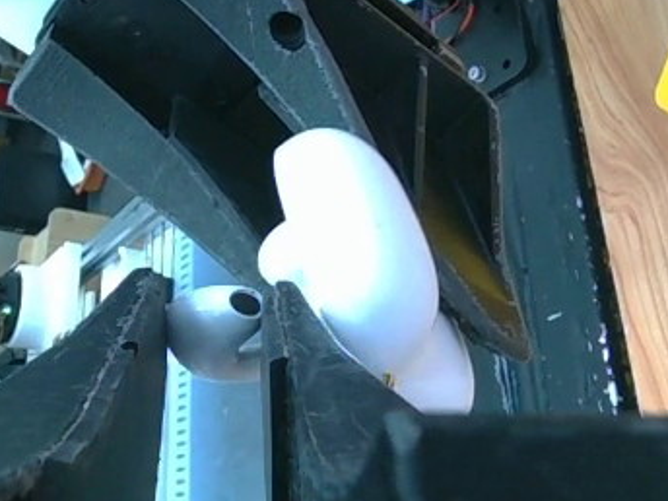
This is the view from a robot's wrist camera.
farther of the point at (x=101, y=461) and the case lid seen at (x=350, y=241) - The case lid seen at (x=350, y=241).
the point at (x=121, y=37) depth value - 19.5 centimetres.
the earbud seen at (x=220, y=325) → the point at (x=101, y=461) length - 5.4 centimetres.
